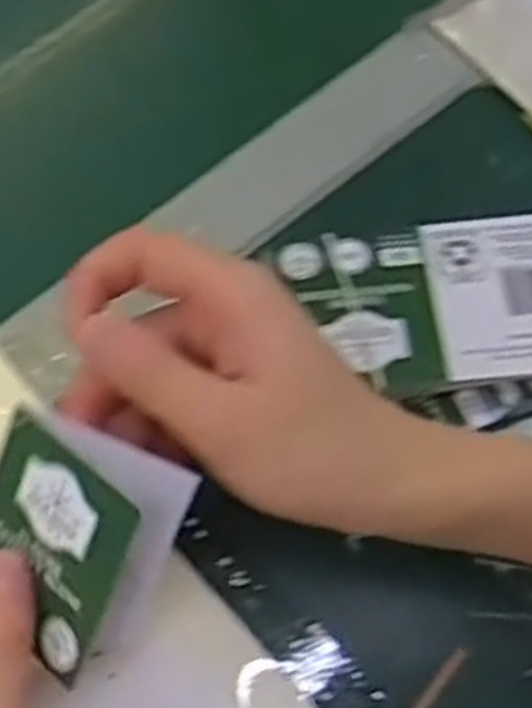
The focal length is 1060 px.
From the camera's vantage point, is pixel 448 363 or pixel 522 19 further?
pixel 522 19

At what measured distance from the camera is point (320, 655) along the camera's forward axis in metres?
0.400

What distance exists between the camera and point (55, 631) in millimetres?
327

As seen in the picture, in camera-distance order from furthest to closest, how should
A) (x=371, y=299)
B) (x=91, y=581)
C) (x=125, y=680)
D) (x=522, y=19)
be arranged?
(x=522, y=19) > (x=371, y=299) > (x=125, y=680) > (x=91, y=581)

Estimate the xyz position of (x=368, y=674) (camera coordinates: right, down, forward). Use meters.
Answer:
(0.039, 0.122, 0.401)

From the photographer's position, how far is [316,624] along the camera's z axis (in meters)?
0.403

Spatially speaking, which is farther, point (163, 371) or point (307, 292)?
point (307, 292)

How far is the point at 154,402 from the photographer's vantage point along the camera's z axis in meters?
0.342

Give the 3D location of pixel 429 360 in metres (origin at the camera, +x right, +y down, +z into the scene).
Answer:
(0.064, 0.003, 0.422)

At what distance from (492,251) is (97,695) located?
0.238 m

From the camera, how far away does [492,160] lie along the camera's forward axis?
1.588 feet

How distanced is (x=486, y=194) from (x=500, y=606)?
0.183 metres

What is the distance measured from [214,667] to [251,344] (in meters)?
0.131

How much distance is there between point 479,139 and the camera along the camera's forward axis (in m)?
0.484

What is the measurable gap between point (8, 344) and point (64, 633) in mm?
152

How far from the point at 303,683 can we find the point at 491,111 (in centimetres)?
26.3

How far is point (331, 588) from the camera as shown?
1.345 feet

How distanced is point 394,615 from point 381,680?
0.025 meters

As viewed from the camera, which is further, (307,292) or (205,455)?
(307,292)

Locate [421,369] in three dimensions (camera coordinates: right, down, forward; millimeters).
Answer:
(61, 6, 420)

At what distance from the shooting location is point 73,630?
324 millimetres

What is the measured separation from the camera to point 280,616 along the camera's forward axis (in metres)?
0.404

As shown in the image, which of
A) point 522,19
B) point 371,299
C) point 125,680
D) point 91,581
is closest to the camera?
point 91,581
